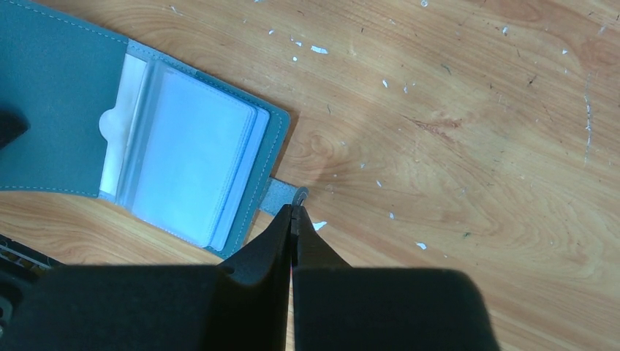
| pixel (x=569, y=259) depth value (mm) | 176 |
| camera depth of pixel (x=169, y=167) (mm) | 183 |
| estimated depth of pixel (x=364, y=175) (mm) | 178 |
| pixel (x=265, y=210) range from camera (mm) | 192 |
